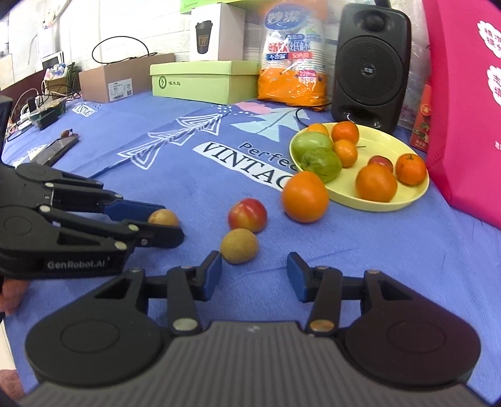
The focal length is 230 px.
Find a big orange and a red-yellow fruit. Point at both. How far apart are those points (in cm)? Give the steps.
Big orange: at (305, 197), depth ~ 18.7 cm
Red-yellow fruit: at (247, 215), depth ~ 18.1 cm
Difference in the image plane ~ 4.9 cm
Depth difference = 18.7 - 18.1 = 0.6 cm
Total distance = sqrt(difference in the image plane**2 + depth difference**2) = sqrt(4.9**2 + 0.6**2) = 4.9 cm
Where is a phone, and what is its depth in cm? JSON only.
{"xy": [58, 146], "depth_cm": 31.1}
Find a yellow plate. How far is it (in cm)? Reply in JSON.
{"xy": [405, 196], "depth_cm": 21.8}
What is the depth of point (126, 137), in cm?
33.5
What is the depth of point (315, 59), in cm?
38.3
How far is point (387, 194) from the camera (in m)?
0.195
